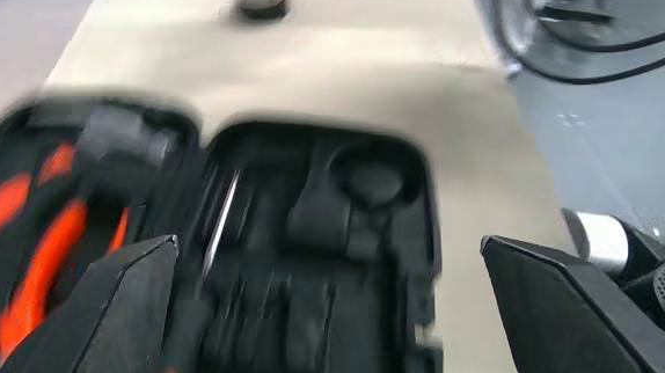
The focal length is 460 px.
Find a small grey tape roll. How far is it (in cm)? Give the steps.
Position in the image: (261, 0)
Edges: (234, 1), (289, 1)
Apparent size = 289 - 234 = 55 px
Actual size ≈ 5.2 cm
Distance from the camera = focal length * actual size / apparent size = 460 * 5.2 / 55 = 43.5 cm
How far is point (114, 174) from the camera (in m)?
0.270
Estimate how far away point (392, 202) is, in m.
0.265
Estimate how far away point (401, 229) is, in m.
0.248
